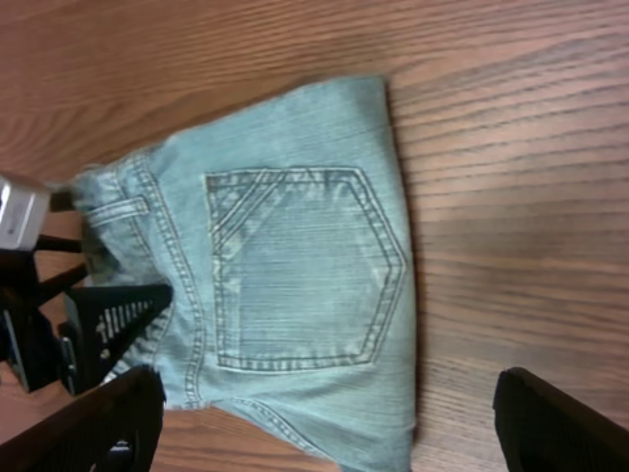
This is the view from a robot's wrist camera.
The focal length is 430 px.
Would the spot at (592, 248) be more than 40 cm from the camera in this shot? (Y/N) N.
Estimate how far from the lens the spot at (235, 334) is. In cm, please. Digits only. 29.9
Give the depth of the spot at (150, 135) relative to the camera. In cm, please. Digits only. 36.0
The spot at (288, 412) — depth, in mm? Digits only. 298
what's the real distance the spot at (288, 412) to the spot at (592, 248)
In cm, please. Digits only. 21.9
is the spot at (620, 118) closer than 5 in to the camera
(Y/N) N.
